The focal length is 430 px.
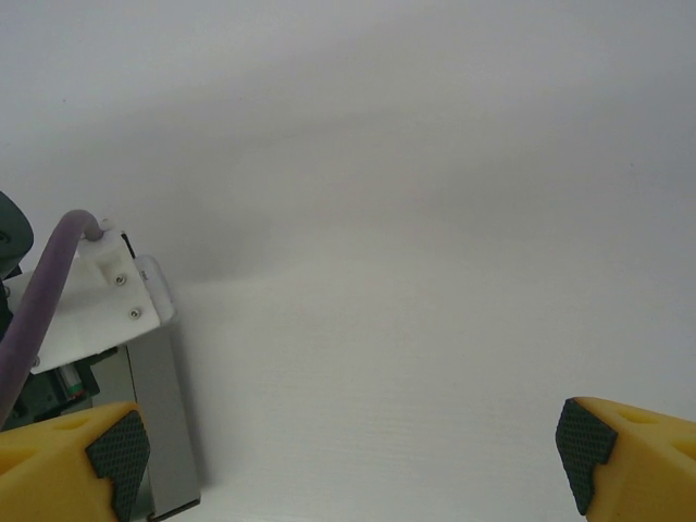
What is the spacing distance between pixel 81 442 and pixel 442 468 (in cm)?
22.1

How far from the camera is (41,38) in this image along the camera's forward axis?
0.489 metres

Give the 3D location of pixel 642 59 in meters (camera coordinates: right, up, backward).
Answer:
(0.189, 0.130, -0.272)

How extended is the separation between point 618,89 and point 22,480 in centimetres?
33.7

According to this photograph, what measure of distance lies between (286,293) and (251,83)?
194mm

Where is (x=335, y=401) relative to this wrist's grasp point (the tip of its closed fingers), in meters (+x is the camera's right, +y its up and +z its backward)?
(-0.011, -0.057, -0.184)

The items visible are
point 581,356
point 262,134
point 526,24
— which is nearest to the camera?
point 581,356

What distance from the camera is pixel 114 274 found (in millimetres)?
204

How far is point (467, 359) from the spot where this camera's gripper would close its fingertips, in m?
0.182

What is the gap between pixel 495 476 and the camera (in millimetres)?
239

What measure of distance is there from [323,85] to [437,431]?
0.273m

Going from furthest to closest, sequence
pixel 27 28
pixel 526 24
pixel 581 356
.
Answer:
pixel 27 28
pixel 526 24
pixel 581 356

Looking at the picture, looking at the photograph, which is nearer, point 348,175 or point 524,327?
point 524,327

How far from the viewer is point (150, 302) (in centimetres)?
21.0

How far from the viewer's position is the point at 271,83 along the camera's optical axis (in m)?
0.364

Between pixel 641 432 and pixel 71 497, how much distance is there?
0.098 meters

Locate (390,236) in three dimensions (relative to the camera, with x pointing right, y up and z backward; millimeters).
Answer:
(28, 17, -296)

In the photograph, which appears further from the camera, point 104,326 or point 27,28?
point 27,28

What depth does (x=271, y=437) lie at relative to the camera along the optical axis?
285mm

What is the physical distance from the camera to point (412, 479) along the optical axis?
0.826ft

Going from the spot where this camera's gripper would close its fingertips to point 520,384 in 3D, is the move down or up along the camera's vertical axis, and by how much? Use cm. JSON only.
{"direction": "down", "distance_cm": 3.7}

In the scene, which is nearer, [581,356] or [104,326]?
[104,326]

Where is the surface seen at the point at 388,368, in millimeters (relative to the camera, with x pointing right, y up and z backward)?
(25, -69, -273)

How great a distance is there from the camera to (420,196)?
29.6 centimetres

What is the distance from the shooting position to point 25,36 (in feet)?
1.640

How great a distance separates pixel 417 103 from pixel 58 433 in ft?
0.983

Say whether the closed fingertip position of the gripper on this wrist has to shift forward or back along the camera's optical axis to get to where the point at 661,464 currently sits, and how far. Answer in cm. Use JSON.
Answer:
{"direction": "back", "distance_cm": 2.8}
